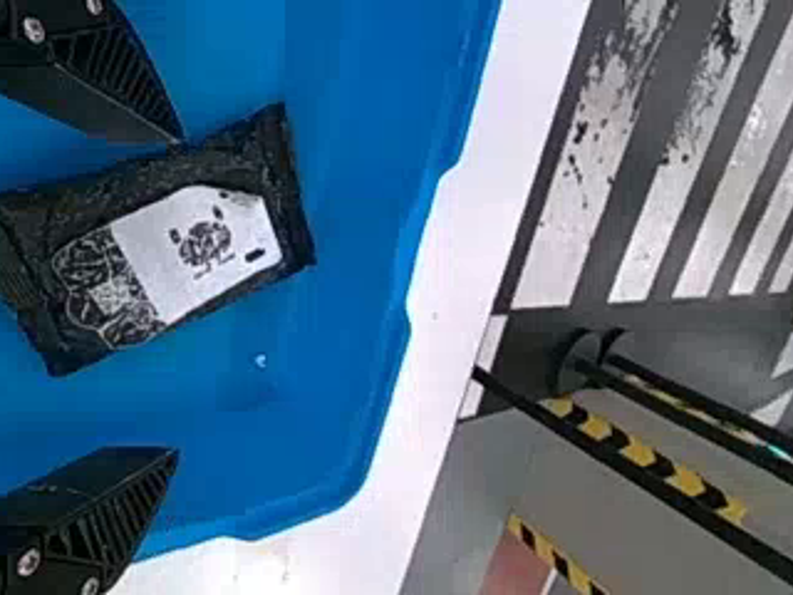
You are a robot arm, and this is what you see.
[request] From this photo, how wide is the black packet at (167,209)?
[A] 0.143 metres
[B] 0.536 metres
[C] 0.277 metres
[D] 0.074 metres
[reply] D
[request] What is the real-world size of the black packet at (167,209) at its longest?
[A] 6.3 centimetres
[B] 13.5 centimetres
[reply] B
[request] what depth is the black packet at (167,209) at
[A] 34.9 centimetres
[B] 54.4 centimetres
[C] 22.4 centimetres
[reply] C
